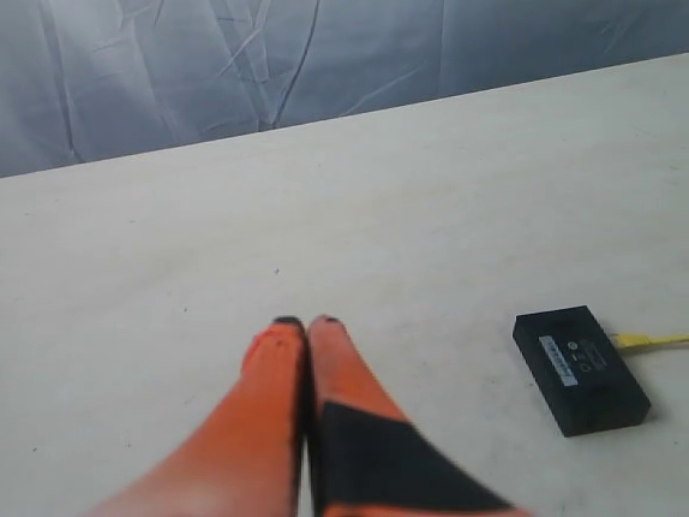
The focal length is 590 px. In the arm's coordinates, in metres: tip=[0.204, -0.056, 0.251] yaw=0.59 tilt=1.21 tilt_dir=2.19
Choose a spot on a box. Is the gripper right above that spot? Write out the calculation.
Box: pixel (581, 369)
Going straight down, the gripper lands: below the picture
Gap right in the picture ≈ 0.167 m
Gap up in the picture ≈ 0.154 m
Picture right, in the arm's axes = (cos(yaw), sin(yaw)) = (cos(0.59), sin(0.59)) = (0.831, 0.556)
Picture up, in the arm's axes = (-sin(yaw), cos(yaw)) = (-0.556, 0.831)
Move = gap right × picture right + gap up × picture up = 0.167 × (0.831, 0.556) + 0.154 × (-0.556, 0.831) = (0.053, 0.221) m
Target = tip + move = (0.204, -0.056) + (0.053, 0.221) = (0.257, 0.165) m
Distance to move = √(0.053² + 0.221²) = 0.227 m
Lined up (within 0.02 m)? 0.227 ≥ 0.02, so no
